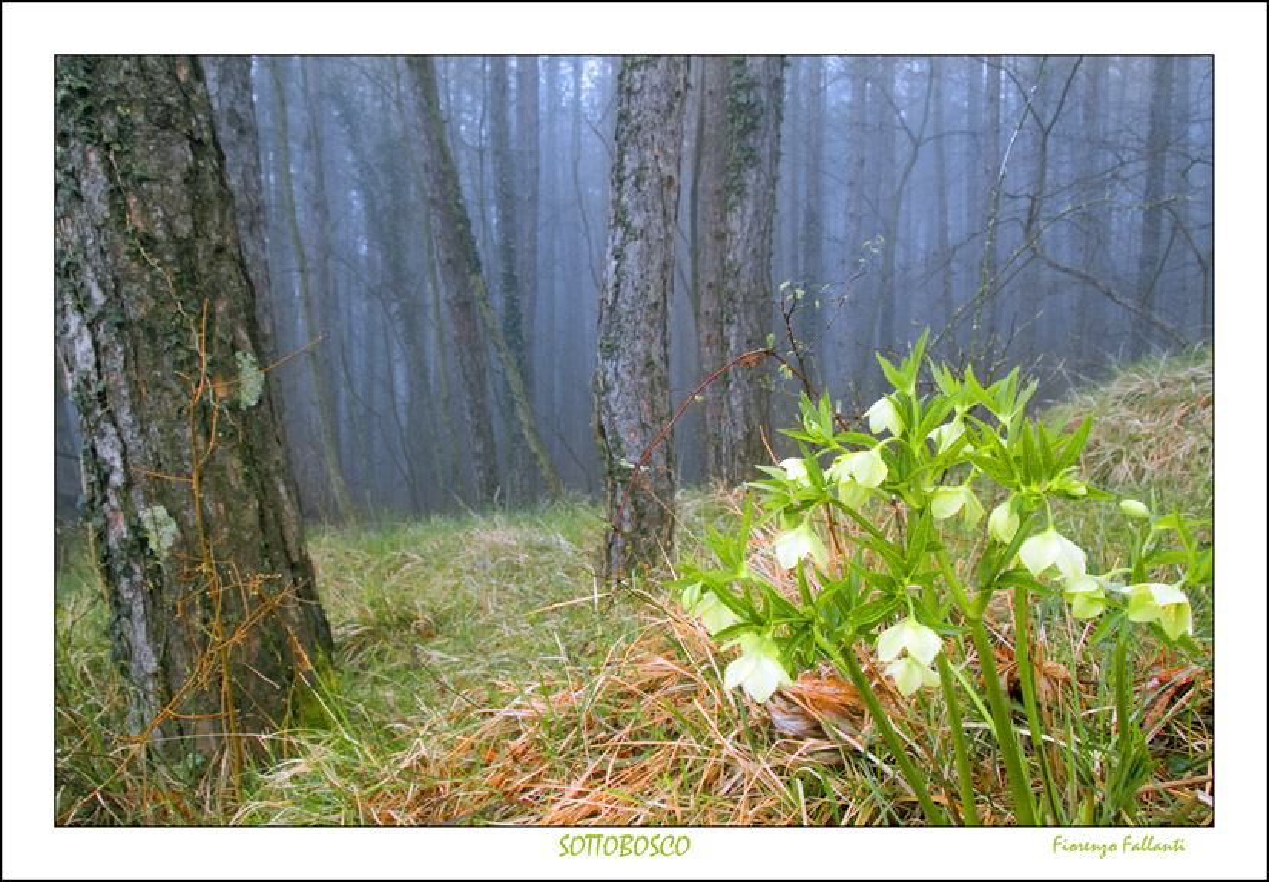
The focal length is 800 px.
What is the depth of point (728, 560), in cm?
96.6
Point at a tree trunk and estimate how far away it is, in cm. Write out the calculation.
Location: (178, 413)
Edges: (117, 57), (234, 763)
Span in pixels = √((234 − 117)² + (763 − 57)²) = 716 px
Physical span ≈ 135.0 cm
Distance from the camera = focal length × physical span / span in pixels = 800 × 135.0 / 716 = 150.8 cm
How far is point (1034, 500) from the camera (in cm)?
89.6
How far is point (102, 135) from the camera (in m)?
1.443
